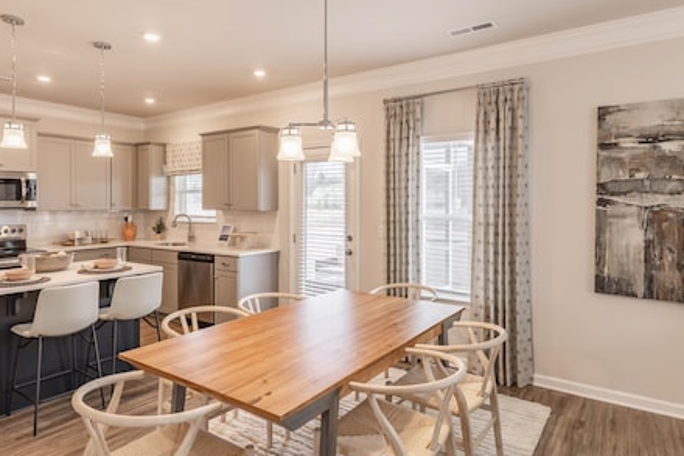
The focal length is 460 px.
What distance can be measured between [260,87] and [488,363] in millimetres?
3890

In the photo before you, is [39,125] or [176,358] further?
[39,125]

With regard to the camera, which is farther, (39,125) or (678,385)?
(39,125)

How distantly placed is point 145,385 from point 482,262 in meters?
2.94

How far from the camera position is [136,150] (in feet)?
21.3

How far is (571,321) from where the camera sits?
366 centimetres

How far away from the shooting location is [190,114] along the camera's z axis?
6202mm

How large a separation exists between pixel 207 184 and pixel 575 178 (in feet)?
13.2

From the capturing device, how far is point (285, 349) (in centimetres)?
219

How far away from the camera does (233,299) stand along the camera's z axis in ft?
16.5

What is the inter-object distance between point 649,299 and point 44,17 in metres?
4.64

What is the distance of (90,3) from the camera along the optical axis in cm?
287

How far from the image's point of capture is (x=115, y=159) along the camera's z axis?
6252mm

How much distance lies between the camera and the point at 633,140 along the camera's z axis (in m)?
3.30

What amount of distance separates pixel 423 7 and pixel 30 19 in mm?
2694

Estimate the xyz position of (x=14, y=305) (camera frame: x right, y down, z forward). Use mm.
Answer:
(-2288, 539, 3183)

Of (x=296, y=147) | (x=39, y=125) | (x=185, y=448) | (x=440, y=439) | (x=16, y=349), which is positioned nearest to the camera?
(x=185, y=448)

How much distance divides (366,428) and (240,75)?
143 inches

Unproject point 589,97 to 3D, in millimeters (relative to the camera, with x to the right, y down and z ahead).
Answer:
(1850, -983, 3483)

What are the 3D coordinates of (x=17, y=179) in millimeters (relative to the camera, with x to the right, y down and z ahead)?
(-3748, -561, 5205)

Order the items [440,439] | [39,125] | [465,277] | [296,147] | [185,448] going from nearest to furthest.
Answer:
[185,448]
[440,439]
[296,147]
[465,277]
[39,125]

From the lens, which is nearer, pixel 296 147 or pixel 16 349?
pixel 296 147

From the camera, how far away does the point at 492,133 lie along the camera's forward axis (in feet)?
12.5
